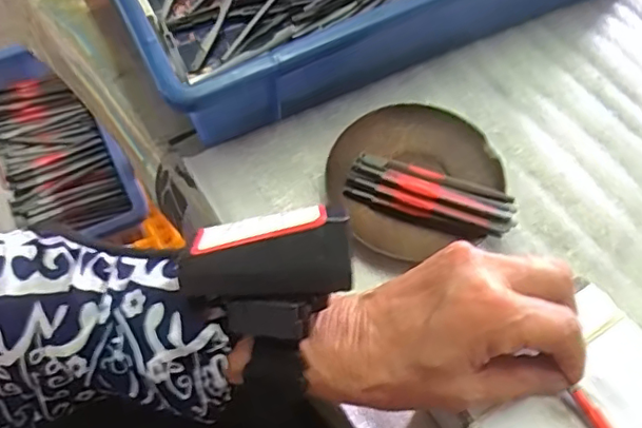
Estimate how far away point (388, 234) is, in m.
0.38
